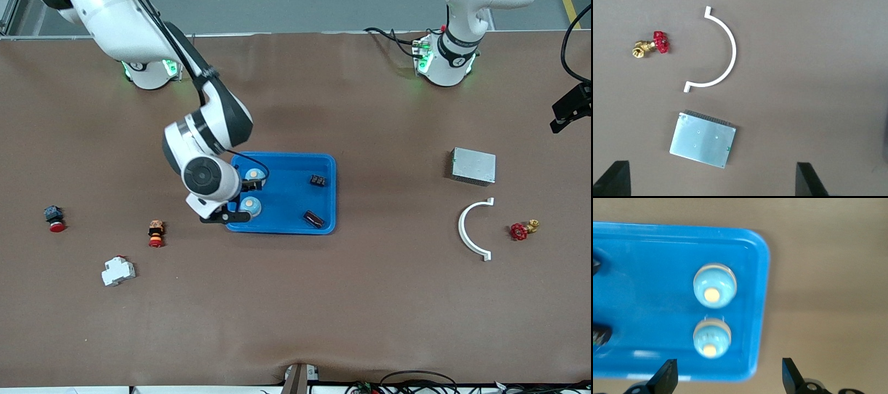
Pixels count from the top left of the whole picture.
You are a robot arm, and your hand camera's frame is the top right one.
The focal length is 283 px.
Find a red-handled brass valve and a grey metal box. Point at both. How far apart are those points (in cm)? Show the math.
Red-handled brass valve: pixel (651, 44), depth ≈ 62.0 cm
Grey metal box: pixel (703, 139), depth ≈ 63.0 cm
Gap across the image ≈ 24.1 cm
Depth gap = 63.0 - 62.0 = 1.0 cm
Distance = √(gap across the image² + depth gap²) = √(24.1² + 1.0²) = 24.1 cm
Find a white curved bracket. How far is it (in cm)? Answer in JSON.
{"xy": [734, 50], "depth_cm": 62.8}
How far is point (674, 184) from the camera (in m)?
0.68
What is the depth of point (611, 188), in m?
0.13
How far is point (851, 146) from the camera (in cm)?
65.9
